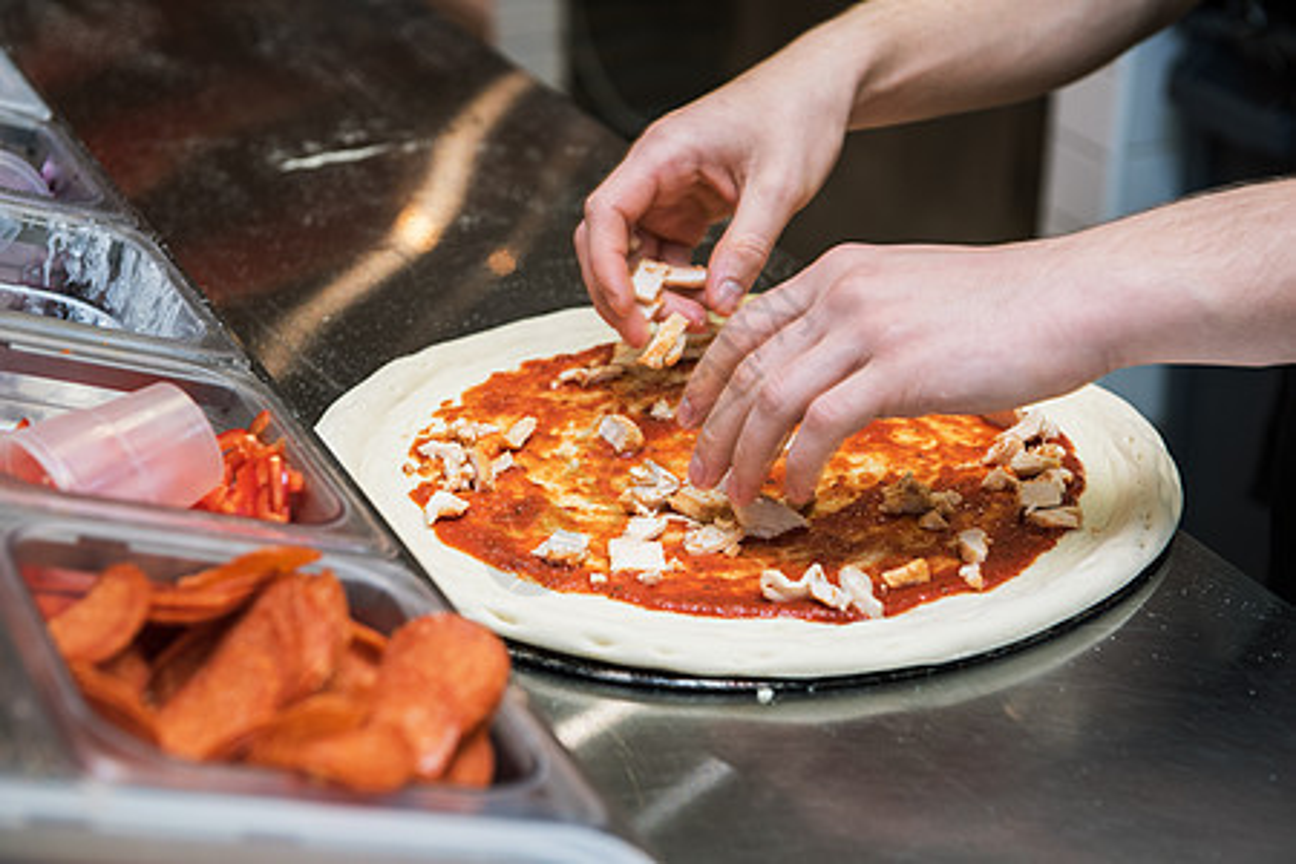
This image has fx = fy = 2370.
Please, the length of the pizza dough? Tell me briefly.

Around 33.0cm, longest side.

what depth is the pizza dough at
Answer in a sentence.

The camera is 93.5cm from the pizza dough.

